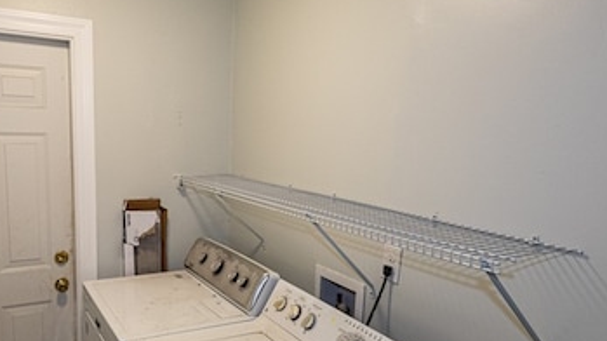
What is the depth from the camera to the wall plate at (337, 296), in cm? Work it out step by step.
Edge pixels: (315, 265), (363, 321)
True size across the line of sight ~ 28.1 cm
Size in the image = sqrt((363 - 315)**2 + (321 - 265)**2) = 74 px
Focal length ~ 470 px
Distance from the camera = focal length * true size / size in the image = 470 * 28.1 / 74 = 178.5 cm
